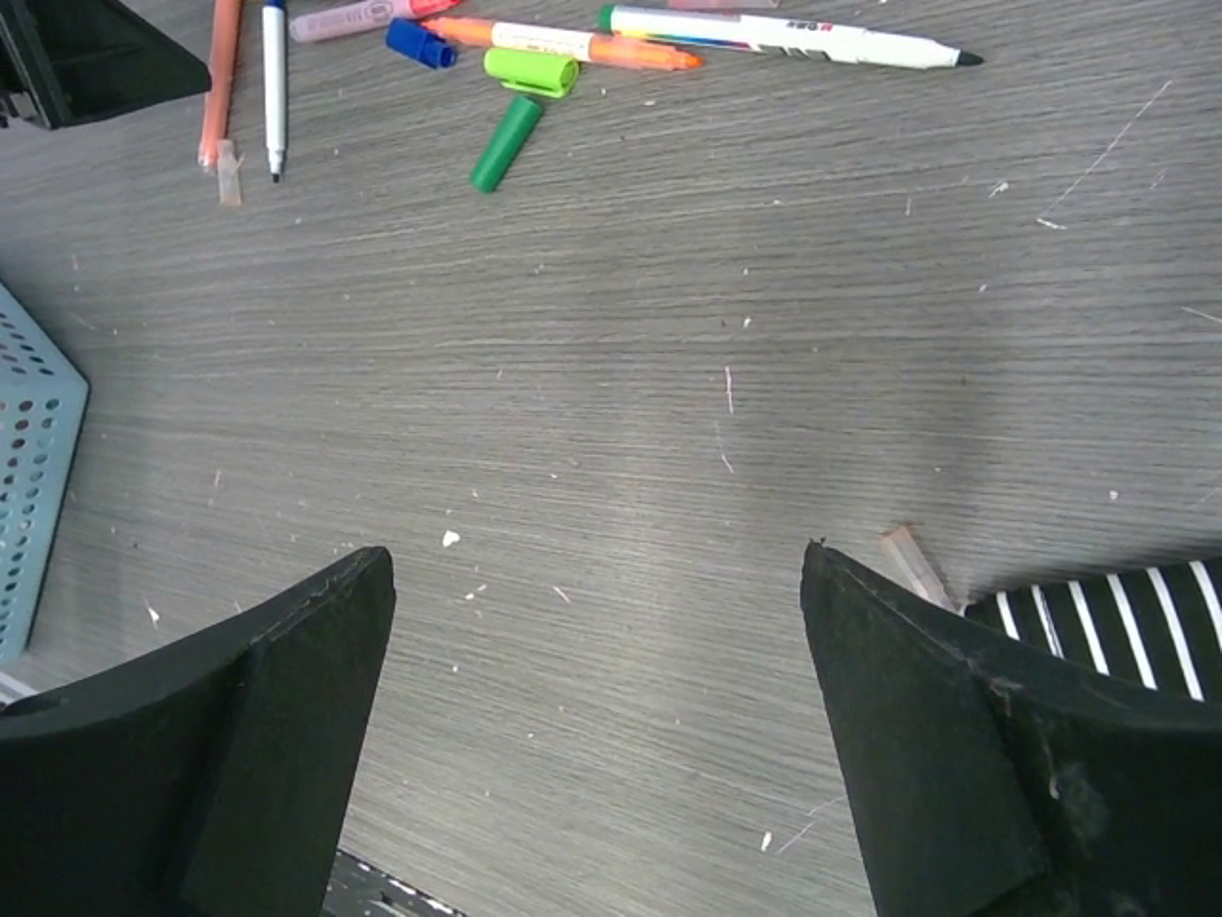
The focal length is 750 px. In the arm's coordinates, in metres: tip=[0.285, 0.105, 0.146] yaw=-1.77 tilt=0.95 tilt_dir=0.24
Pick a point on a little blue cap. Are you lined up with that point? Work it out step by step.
Little blue cap: pixel (409, 39)
Spot straight below the gripper: (790, 501)
Offset right in the image ≈ -0.160 m
Offset up in the image ≈ 0.193 m
Image right, in the arm's axes = (cos(yaw), sin(yaw)) = (cos(-1.77), sin(-1.77)) = (-0.198, -0.980)
Image up, in the arm's axes = (-sin(yaw), cos(yaw)) = (0.980, -0.198)
Move = offset right × image right + offset up × image up = -0.160 × (-0.198, -0.980) + 0.193 × (0.980, -0.198) = (0.221, 0.119) m
Goal = tip + move = (0.285, 0.105) + (0.221, 0.119) = (0.506, 0.224) m
Distance to move = √(0.221² + 0.119²) = 0.251 m
Lined up (within 0.02 m)? 0.251 ≥ 0.02, so no
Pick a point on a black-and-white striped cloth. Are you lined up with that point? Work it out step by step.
Black-and-white striped cloth: pixel (1142, 625)
Spot straight below the gripper: (790, 501)
Offset right in the image ≈ 0.102 m
Offset up in the image ≈ -0.028 m
Image right, in the arm's axes = (cos(yaw), sin(yaw)) = (cos(-1.77), sin(-1.77)) = (-0.198, -0.980)
Image up, in the arm's axes = (-sin(yaw), cos(yaw)) = (0.980, -0.198)
Move = offset right × image right + offset up × image up = 0.102 × (-0.198, -0.980) + (-0.028) × (0.980, -0.198) = (-0.048, -0.094) m
Goal = tip + move = (0.285, 0.105) + (-0.048, -0.094) = (0.237, 0.011) m
Distance to move = √((-0.048)² + (-0.094)²) = 0.106 m
Lined up (within 0.02 m)? 0.106 ≥ 0.02, so no
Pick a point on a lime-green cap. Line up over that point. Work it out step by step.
Lime-green cap: pixel (527, 71)
Spot straight below the gripper: (790, 501)
Offset right in the image ≈ -0.100 m
Offset up in the image ≈ 0.166 m
Image right, in the arm's axes = (cos(yaw), sin(yaw)) = (cos(-1.77), sin(-1.77)) = (-0.198, -0.980)
Image up, in the arm's axes = (-sin(yaw), cos(yaw)) = (0.980, -0.198)
Move = offset right × image right + offset up × image up = -0.100 × (-0.198, -0.980) + 0.166 × (0.980, -0.198) = (0.182, 0.065) m
Goal = tip + move = (0.285, 0.105) + (0.182, 0.065) = (0.467, 0.170) m
Distance to move = √(0.182² + 0.065²) = 0.193 m
Already lined up (within 0.02 m)? 0.193 ≥ 0.02, so no
